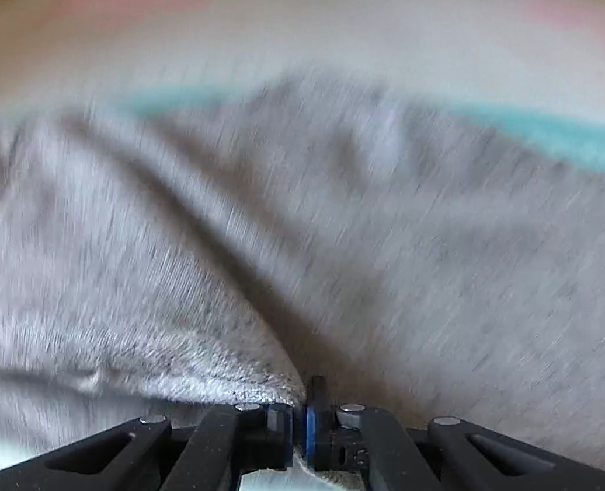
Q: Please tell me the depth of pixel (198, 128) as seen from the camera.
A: 24.0 centimetres
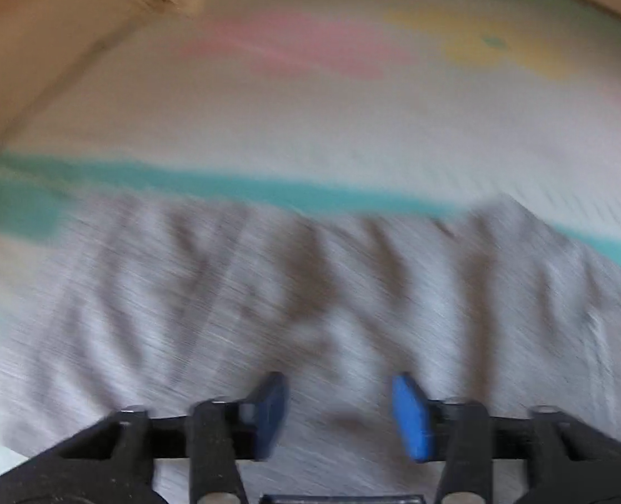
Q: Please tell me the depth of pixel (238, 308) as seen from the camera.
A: 23.4 centimetres
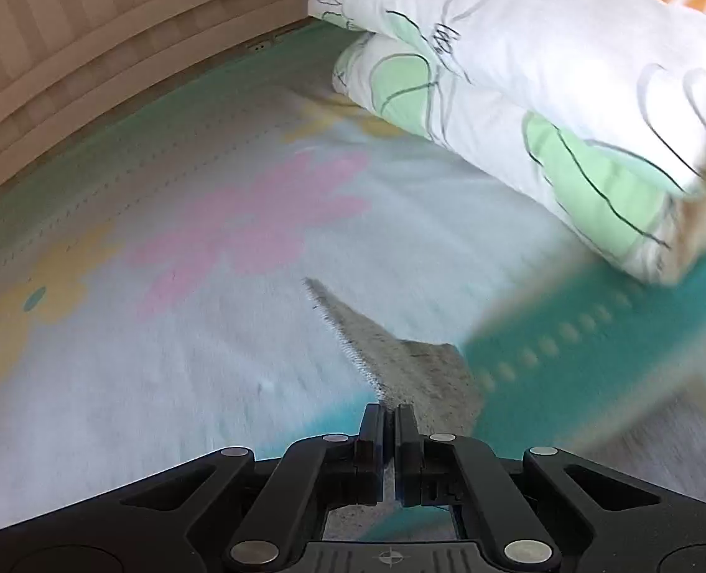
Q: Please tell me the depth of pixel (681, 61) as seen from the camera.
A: 18.3 centimetres
